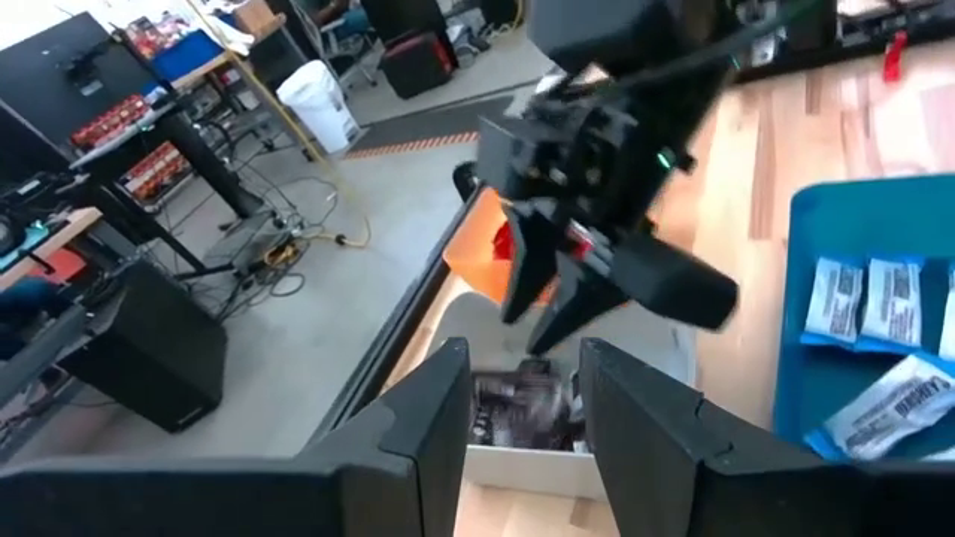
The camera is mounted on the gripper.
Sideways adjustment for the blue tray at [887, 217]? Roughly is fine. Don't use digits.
right by twenty-seven centimetres
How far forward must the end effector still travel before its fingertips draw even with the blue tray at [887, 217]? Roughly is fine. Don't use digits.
twenty-three centimetres
